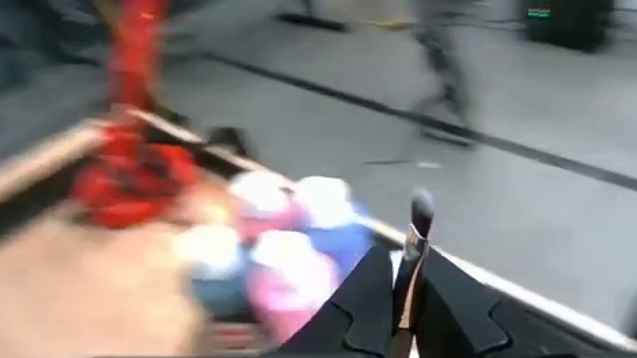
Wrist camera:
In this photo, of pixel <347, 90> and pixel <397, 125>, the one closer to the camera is pixel <397, 125>.
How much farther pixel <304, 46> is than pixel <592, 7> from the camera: 0.86 metres.
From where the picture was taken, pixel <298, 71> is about 2.79 metres away.
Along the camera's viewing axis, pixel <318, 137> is 2.18 metres out.
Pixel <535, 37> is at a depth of 2.52 metres.
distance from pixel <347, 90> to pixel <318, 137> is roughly 0.46 metres
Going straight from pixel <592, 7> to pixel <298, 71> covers 1.70 metres.
